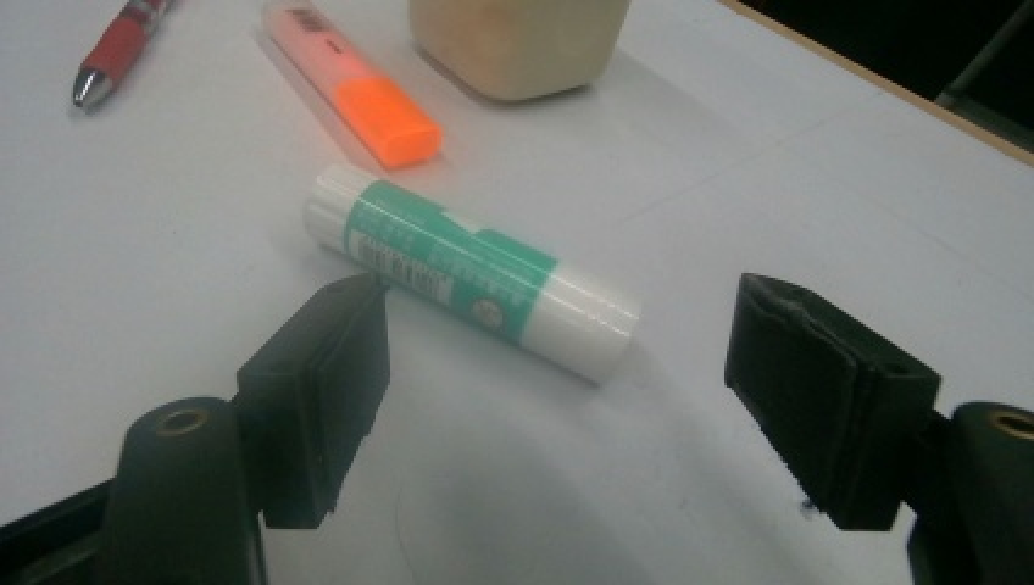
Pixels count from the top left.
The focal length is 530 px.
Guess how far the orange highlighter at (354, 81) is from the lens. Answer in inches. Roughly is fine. Estimated at 8 in.
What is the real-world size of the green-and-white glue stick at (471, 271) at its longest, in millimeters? My estimate is 96 mm.
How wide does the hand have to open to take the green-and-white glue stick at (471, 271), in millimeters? About 23 mm across.
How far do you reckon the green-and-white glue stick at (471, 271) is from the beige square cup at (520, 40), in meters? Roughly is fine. Straight line: 0.12 m.
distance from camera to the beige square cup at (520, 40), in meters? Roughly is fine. 0.21 m from the camera.
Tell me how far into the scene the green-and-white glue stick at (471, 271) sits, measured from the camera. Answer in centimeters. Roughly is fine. Close to 14 cm.
